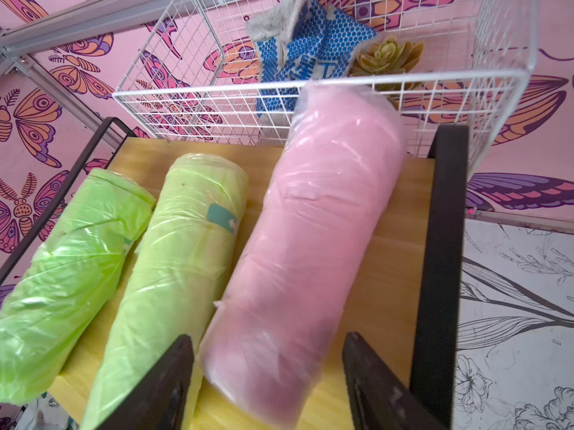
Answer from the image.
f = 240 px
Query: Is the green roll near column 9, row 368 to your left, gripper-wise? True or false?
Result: True
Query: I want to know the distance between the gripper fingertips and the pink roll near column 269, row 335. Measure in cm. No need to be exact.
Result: About 2 centimetres.
